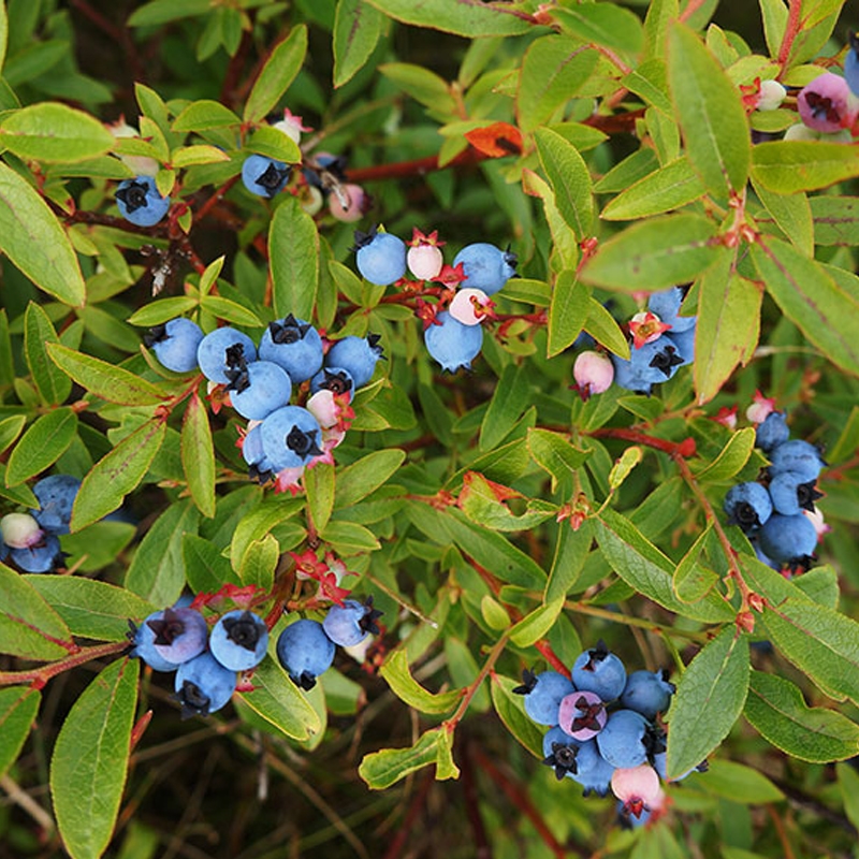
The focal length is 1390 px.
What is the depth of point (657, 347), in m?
0.202
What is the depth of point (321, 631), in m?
0.191
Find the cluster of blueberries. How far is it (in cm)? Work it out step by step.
Position in the image: (253, 177)
Edge pixels: (118, 186), (359, 186)
Apparent span = 359 - 118 = 241 px
True span ≈ 3.9 cm
Depth = focal length × true span / apparent span = 1390 × 3.9 / 241 = 22.5 cm
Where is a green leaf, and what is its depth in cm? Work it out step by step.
Position in the image: (709, 114)
Edge pixels: (679, 24), (737, 191)
Apparent span = √((737 - 679)² + (191 - 24)²) = 177 px
True span ≈ 2.1 cm
Depth = focal length × true span / apparent span = 1390 × 2.1 / 177 = 16.5 cm
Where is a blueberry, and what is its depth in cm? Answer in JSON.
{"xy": [305, 652], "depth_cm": 18.8}
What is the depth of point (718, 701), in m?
0.188
